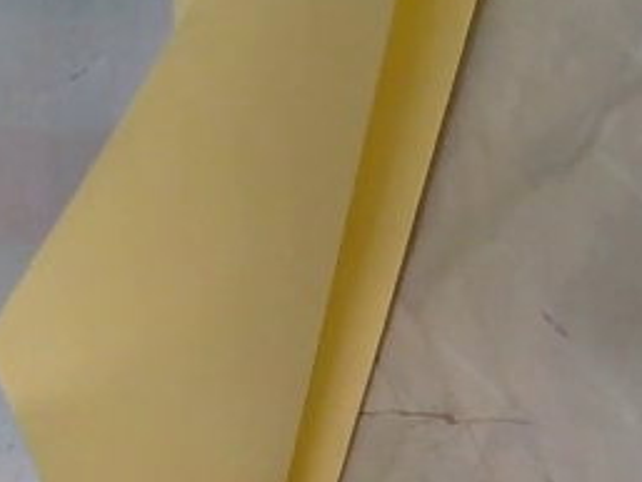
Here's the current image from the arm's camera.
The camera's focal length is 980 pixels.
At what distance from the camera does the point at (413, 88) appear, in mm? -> Approximately 139 mm.
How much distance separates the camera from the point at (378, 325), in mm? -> 148 mm, roughly.
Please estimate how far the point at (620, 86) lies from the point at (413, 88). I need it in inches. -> Approximately 1.3 in.
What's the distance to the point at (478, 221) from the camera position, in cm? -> About 13.3 cm.
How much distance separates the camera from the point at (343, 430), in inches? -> Depth: 6.1 in.
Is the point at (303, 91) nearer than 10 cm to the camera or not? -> no
